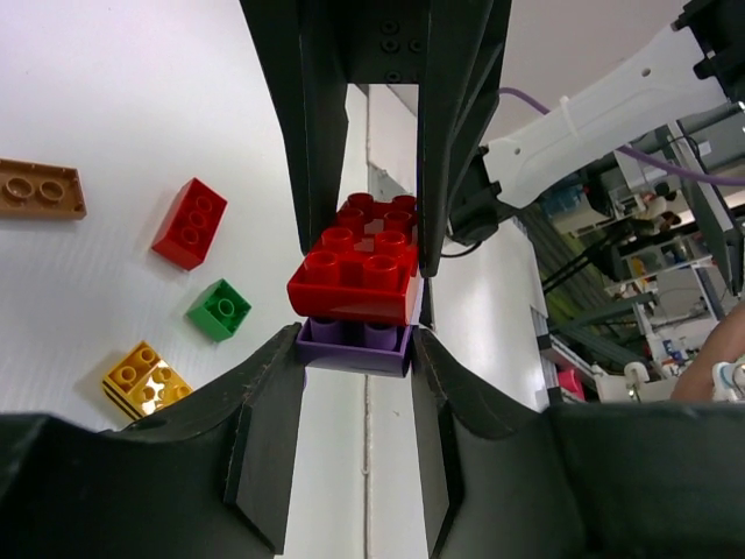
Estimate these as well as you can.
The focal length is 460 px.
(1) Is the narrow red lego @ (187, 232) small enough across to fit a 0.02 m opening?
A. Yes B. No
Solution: B
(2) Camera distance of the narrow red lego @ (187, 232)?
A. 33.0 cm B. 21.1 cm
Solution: A
